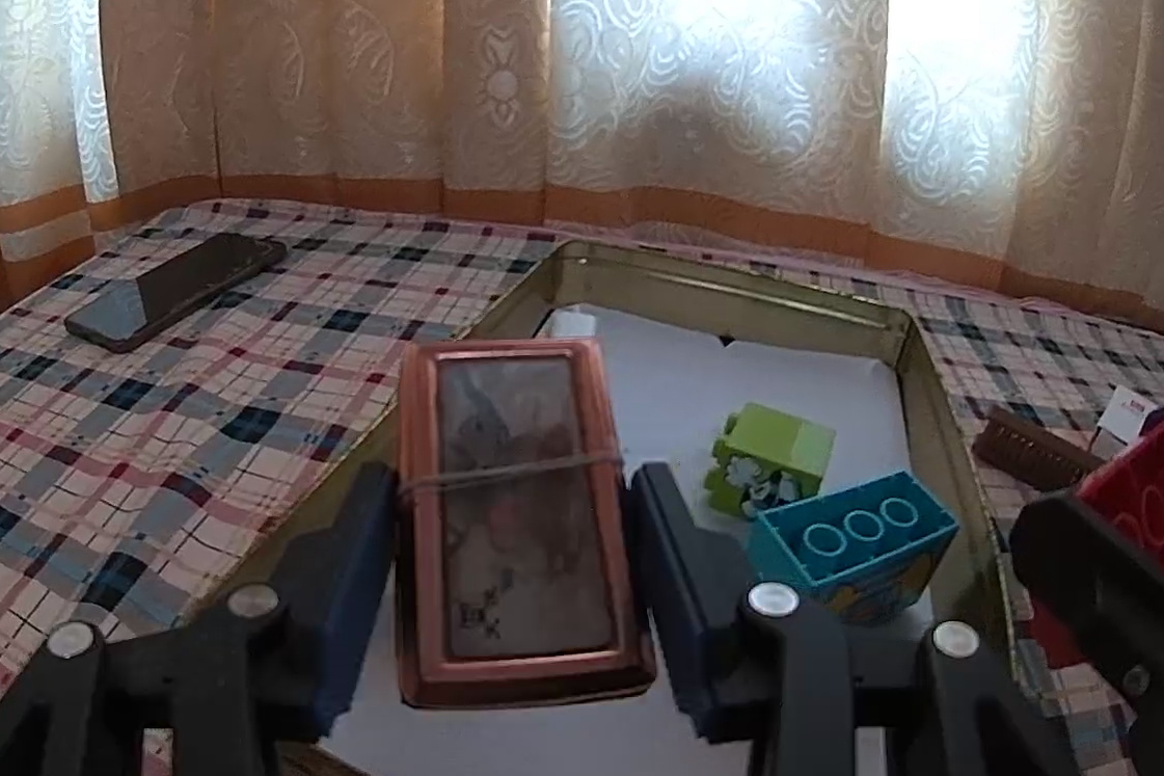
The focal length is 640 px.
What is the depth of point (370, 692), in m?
0.154
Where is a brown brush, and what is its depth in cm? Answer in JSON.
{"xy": [1011, 445], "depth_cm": 23.8}
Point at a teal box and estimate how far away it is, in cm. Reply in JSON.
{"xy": [862, 553], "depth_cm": 15.5}
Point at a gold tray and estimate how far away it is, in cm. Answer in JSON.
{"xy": [718, 299], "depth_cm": 32.9}
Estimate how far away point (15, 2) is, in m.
0.451
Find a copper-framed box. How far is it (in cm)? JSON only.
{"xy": [591, 646], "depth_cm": 9.3}
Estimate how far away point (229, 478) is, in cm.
23.4
